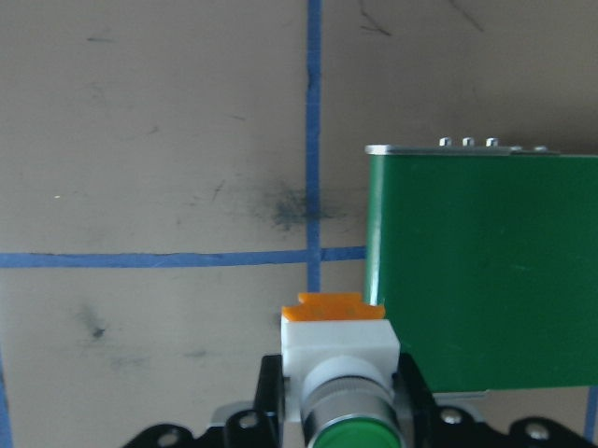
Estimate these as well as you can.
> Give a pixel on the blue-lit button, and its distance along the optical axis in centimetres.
I can't answer that: there isn't a blue-lit button in the photo.
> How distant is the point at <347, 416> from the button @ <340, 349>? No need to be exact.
About 2 cm apart.
